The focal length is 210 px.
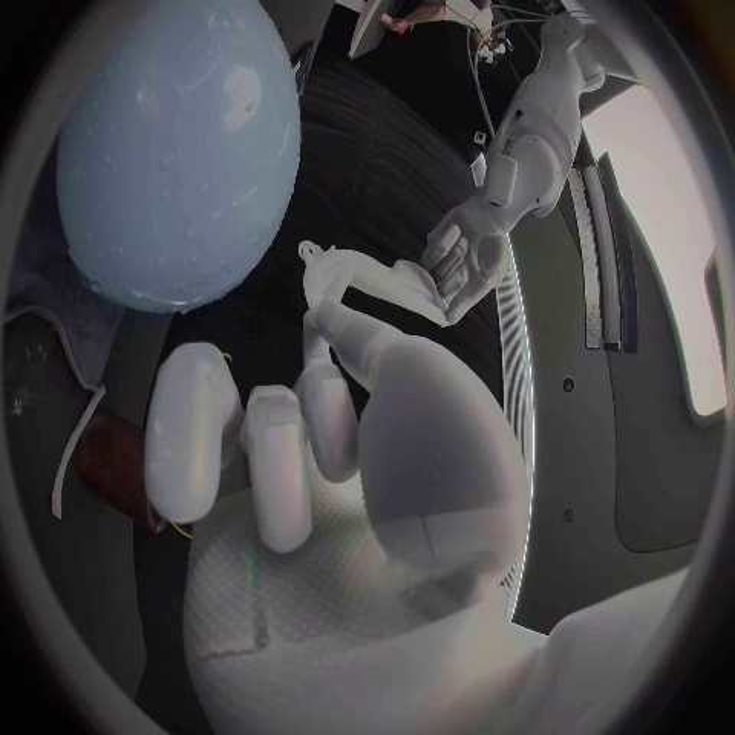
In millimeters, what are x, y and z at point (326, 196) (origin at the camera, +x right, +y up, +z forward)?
(-158, 628, 817)

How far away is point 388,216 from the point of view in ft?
3.281

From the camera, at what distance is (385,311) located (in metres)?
0.806

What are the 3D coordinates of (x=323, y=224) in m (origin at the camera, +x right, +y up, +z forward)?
(-0.159, 0.486, 0.787)

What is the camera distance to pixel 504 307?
57.80 inches

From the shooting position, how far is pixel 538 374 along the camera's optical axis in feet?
3.674

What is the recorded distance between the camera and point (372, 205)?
0.954m

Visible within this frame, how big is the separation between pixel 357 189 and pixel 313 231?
0.388 metres

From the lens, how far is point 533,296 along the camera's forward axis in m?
1.235

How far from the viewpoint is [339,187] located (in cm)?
86.2

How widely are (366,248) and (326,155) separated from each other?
506 mm

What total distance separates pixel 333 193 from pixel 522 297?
1.531 metres

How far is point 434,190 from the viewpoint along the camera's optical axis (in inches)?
52.32

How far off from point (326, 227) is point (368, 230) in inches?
8.65

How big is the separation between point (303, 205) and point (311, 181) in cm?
14.4

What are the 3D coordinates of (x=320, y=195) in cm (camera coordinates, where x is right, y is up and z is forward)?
(-18.4, 62.6, 80.2)

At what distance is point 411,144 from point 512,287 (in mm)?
1293

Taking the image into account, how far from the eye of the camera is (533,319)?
47.85 inches
